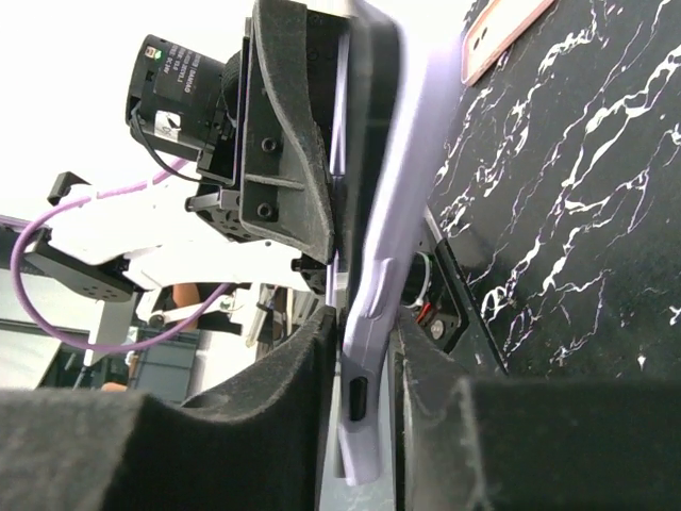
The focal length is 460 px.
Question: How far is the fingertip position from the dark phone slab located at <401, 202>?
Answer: Something like 4.8 centimeters.

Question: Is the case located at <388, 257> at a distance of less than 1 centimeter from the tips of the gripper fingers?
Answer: nope

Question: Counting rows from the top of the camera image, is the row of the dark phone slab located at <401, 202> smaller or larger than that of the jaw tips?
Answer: The row number is smaller for the dark phone slab located at <401, 202>.

